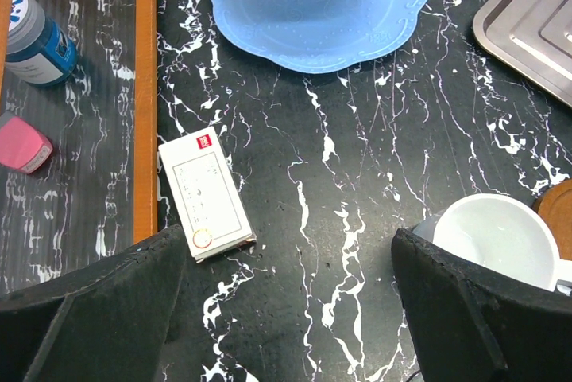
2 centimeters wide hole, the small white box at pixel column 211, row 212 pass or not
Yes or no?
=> no
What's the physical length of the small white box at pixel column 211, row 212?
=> around 11.2 centimeters
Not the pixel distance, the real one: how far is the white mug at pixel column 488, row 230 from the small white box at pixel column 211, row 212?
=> around 22.8 centimeters
